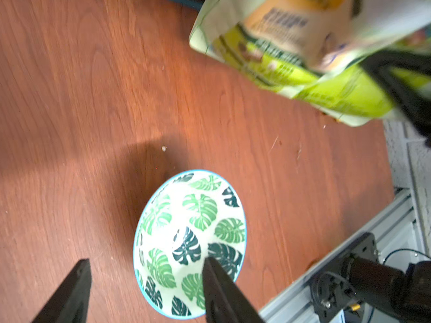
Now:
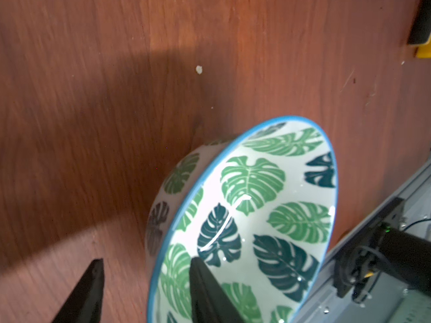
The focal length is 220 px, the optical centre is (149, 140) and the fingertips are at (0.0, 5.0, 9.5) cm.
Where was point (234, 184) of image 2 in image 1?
[192, 211]
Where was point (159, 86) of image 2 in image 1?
[143, 159]
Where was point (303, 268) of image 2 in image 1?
[234, 259]
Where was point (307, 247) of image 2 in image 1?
[235, 246]
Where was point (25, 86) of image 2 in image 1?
[82, 164]
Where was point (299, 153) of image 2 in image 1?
[215, 188]
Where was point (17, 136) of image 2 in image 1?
[77, 186]
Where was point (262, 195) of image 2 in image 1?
[209, 217]
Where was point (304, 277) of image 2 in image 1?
[234, 264]
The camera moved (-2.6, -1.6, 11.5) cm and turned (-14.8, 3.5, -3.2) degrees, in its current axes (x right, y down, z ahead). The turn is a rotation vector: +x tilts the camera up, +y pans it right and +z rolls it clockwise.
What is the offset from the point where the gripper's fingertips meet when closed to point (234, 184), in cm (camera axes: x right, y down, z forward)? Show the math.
In image 1: (192, 211)
Lens distortion: small
Corrected for the turn = (192, 211) rotated by (14.8, -3.5, 3.2) degrees = (174, 153)
Disparity in x = 174 − 234 = -60 px
Pixels from centre = 174 − 149 = 25 px
Depth = (focal length × move right − pixels from centre × move ahead) / disparity = (220 × (-2.6) − 25 × 11.5) / (-60) = (-572 − 287.5) / (-60) = -859.5 / (-60) = 14.3 cm
Right of the camera ≈ 5.6 cm
Down from the camera ≈ 2.6 cm
From the fingertips = (right, down, depth) − fingertips = (5.6, 2.6, 14.3) − (0.0, 5.0, 9.5) = (5.6, -2.4, 4.8) cm
Would closing now pinch that exact spot? no
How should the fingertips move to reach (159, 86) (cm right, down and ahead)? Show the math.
In image 1: (143, 159)
Lens distortion: small
Corrected for the turn = (143, 159) rotated by (14.8, -3.5, 3.2) degrees = (130, 101)
Disparity in x = 130 − 159 = -29 px
Pixels from centre = 130 − 149 = -19 px
Depth = (focal length × move right − pixels from centre × move ahead) / disparity = (220 × (-2.6) − (-19) × 11.5) / (-29) = (-572 − (-218.5)) / (-29) = -353.5 / (-29) = 12.2 cm
Right of the camera ≈ 0.6 cm
Down from the camera ≈ -2.8 cm
From the fingertips = (right, down, depth) − fingertips = (0.6, -2.8, 12.2) − (0.0, 5.0, 9.5) = (0.6, -7.8, 2.7) cm
Would closing now pinch that exact spot? no
